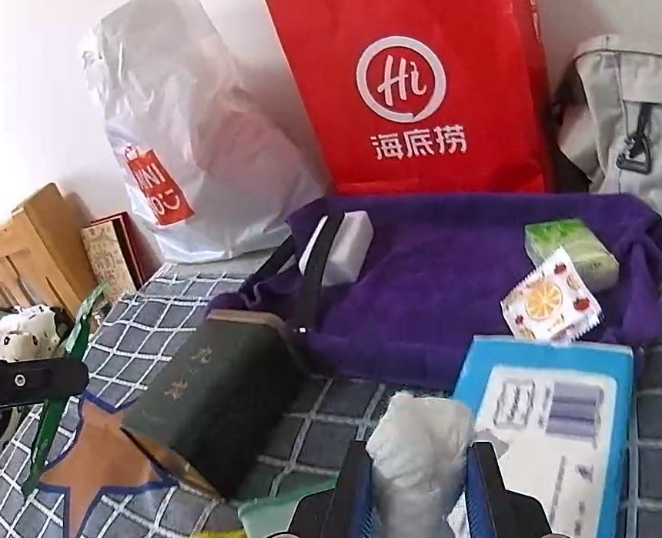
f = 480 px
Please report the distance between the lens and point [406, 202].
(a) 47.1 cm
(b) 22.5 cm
(a) 47.1 cm
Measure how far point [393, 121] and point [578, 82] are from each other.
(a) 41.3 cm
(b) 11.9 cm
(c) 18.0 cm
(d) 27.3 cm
(c) 18.0 cm
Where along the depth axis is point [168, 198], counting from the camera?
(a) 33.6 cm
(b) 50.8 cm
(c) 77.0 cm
(b) 50.8 cm
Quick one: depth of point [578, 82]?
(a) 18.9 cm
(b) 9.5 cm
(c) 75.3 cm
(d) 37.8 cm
(d) 37.8 cm
